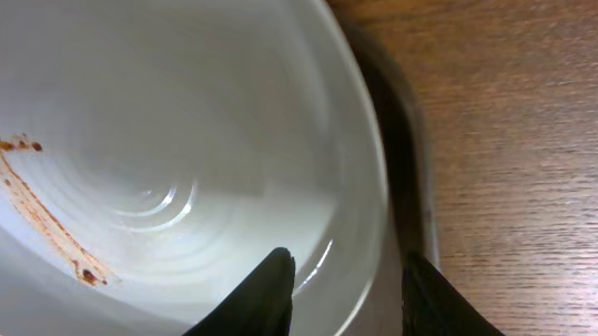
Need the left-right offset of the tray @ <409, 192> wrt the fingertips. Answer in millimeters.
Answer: Right by 21 millimeters.
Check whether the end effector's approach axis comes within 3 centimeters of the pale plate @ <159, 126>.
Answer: No.
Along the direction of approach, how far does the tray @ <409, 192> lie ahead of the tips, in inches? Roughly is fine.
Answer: 1 inch.
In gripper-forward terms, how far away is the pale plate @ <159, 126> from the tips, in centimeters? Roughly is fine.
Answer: 5 centimeters.
